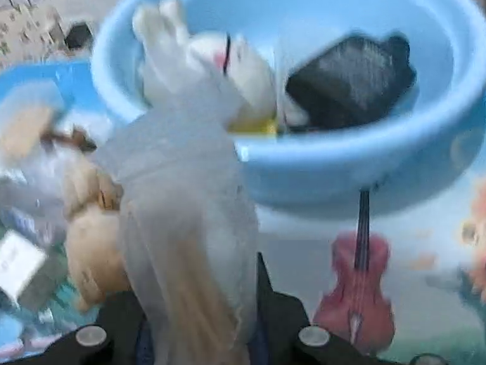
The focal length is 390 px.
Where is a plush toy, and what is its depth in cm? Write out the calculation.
Location: (177, 57)
Edge pixels: (141, 44), (274, 85)
Size in the image = √((274 − 141)² + (85 − 44)²) = 139 px
Actual size ≈ 10.1 cm
Depth = focal length × actual size ÷ size in the image = 390 × 10.1 ÷ 139 = 28.3 cm
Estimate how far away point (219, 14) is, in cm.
33.2
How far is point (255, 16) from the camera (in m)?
0.338
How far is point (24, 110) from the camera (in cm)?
36.5
